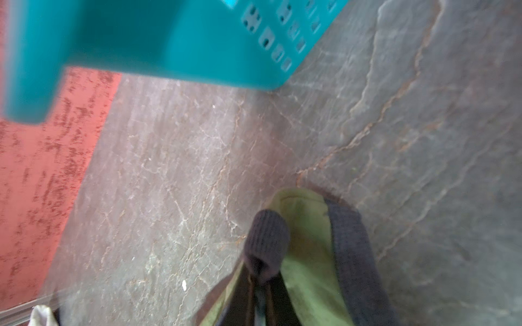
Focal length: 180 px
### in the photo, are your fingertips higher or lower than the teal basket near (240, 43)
Lower

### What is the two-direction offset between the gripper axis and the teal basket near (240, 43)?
Left by 0.5 cm, up by 9.2 cm

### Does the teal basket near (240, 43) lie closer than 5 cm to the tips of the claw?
Nope

